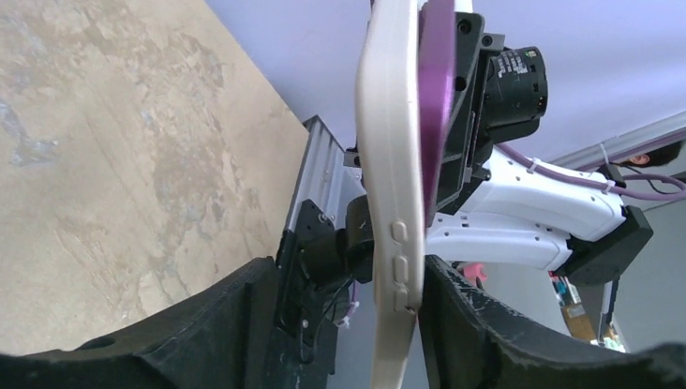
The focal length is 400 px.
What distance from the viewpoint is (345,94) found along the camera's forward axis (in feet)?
2.220

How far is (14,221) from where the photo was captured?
0.894 ft

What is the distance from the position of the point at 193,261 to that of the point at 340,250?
168mm

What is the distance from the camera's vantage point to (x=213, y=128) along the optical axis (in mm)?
478

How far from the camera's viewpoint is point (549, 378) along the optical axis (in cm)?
4.5

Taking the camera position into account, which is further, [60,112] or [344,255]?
[344,255]

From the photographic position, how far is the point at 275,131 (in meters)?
0.596

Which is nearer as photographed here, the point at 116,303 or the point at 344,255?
the point at 116,303

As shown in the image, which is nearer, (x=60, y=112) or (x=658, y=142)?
(x=60, y=112)

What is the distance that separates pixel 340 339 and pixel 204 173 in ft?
0.899

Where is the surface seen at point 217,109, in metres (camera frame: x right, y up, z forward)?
(-0.151, 0.103, 0.498)

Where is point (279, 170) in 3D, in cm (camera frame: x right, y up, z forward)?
(-8.7, 3.4, 56.8)

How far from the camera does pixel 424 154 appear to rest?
0.359 feet

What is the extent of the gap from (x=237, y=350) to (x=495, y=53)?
21.0 centimetres

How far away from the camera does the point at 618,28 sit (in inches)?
21.77

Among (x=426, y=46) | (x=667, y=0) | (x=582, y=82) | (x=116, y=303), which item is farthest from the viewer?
(x=582, y=82)

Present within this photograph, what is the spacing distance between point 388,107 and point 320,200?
1.772 ft

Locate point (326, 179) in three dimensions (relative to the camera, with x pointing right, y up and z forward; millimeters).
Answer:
(-26, 25, 670)

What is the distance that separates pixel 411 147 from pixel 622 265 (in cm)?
45.9

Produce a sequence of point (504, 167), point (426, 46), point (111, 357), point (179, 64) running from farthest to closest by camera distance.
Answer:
point (179, 64) → point (504, 167) → point (426, 46) → point (111, 357)

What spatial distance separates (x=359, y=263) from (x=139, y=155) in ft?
0.793

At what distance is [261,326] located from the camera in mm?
126

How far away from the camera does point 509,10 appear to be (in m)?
0.552
